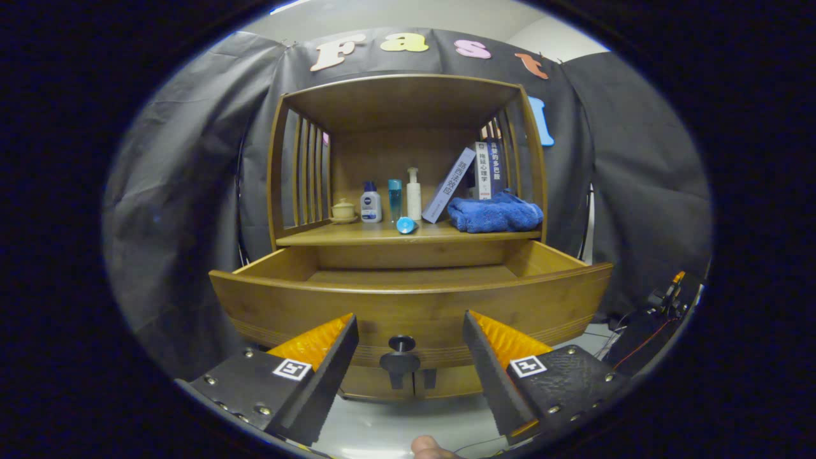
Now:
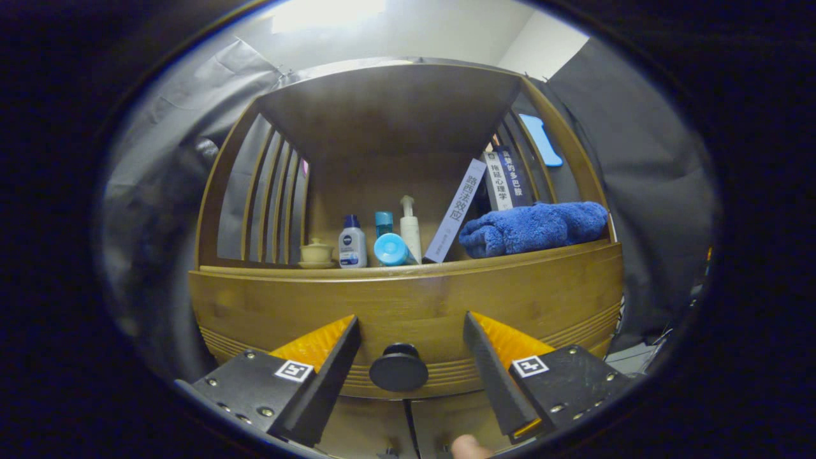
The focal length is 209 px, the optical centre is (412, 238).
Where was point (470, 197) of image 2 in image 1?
[460, 178]
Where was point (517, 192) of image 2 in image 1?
[496, 177]
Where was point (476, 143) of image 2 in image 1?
[475, 124]
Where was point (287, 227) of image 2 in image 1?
[319, 192]
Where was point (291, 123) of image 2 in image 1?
[316, 112]
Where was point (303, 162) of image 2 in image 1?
[325, 134]
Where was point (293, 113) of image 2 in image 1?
[318, 106]
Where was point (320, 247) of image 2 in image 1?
[346, 207]
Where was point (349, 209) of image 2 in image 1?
[366, 173]
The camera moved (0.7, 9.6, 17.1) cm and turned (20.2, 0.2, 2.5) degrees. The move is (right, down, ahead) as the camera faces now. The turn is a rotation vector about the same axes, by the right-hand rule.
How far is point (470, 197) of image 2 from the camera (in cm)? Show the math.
Same point in image 1: (460, 178)
Lens distortion: too large to triangulate
Estimated depth ≈ 37.4 cm
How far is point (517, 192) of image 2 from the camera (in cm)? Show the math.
Same point in image 1: (496, 177)
Lens distortion: too large to triangulate
Estimated depth ≈ 37.1 cm
